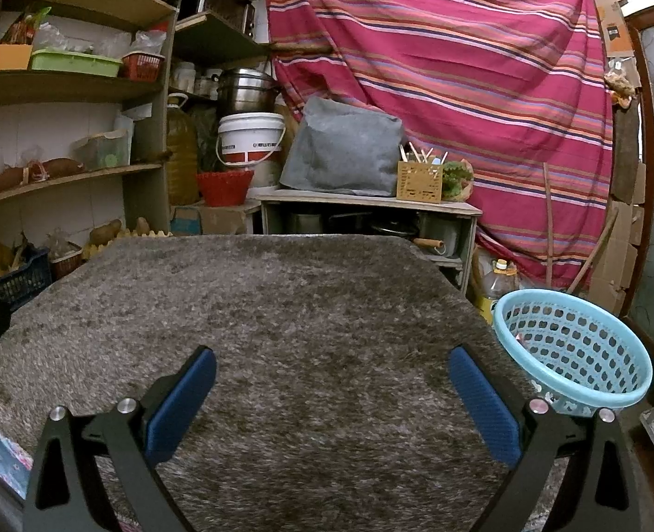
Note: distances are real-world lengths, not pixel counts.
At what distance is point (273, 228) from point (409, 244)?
616 millimetres

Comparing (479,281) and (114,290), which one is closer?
(114,290)

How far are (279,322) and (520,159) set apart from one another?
1.359 metres

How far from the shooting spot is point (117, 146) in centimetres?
68.9

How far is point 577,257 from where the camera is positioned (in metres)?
1.129

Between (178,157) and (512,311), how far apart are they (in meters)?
1.188

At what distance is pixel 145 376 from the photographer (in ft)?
0.694

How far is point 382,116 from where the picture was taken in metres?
0.901

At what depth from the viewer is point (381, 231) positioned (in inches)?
37.95

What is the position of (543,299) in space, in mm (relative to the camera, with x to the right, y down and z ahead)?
(337, 53, 351)

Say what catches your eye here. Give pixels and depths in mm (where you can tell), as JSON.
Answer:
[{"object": "light blue plastic basket", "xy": [576, 351]}, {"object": "shaggy grey-brown rug", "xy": [284, 329], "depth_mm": 300}, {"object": "striped red cloth", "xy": [446, 73], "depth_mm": 997}, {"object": "white bucket", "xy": [249, 138], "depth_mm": 1075}, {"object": "low bench", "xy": [367, 204]}]

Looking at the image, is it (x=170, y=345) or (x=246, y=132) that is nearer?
(x=170, y=345)

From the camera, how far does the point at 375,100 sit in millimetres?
1124

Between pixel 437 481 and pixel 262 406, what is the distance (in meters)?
0.136

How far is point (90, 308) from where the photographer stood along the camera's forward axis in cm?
31.2

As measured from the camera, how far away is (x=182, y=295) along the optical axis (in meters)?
0.371

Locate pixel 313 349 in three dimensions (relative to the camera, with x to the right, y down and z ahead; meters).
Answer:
(-0.013, 0.080, 0.267)
